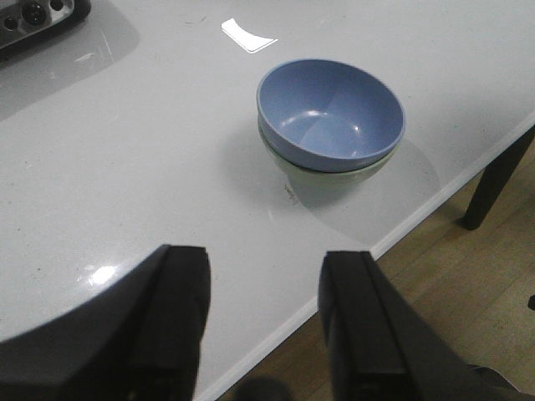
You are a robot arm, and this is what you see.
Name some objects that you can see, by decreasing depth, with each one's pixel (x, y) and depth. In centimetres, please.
1. black electronic device: [23, 23], 50.9 cm
2. blue bowl: [317, 114], 43.1 cm
3. light green bowl: [302, 175], 35.7 cm

